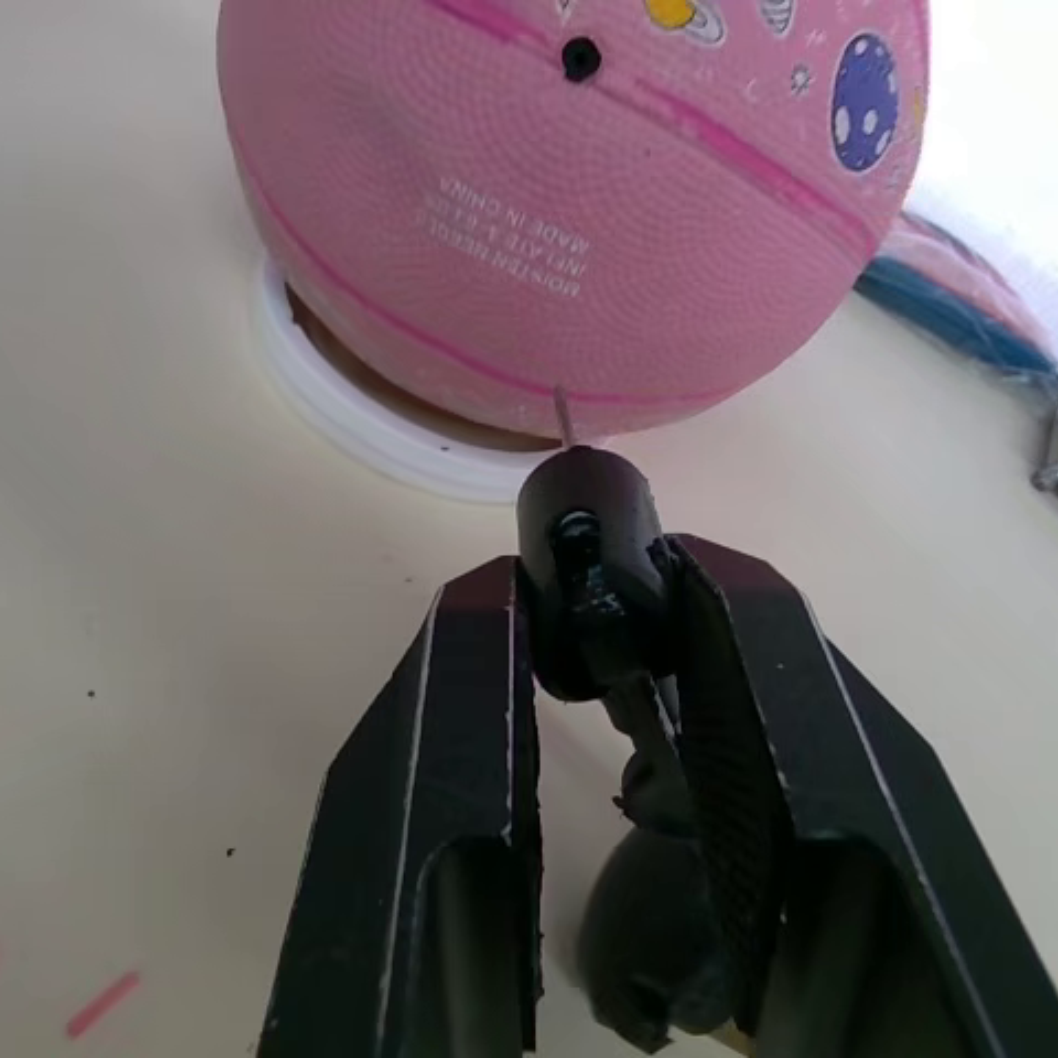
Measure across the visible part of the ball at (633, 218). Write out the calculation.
Real span ≈ 14.4 cm
Opposite edges: (254, 218), (893, 218)
Apparent span = 893 - 254 = 639 px
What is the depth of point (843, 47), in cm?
15.8
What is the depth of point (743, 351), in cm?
19.3
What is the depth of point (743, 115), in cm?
15.5
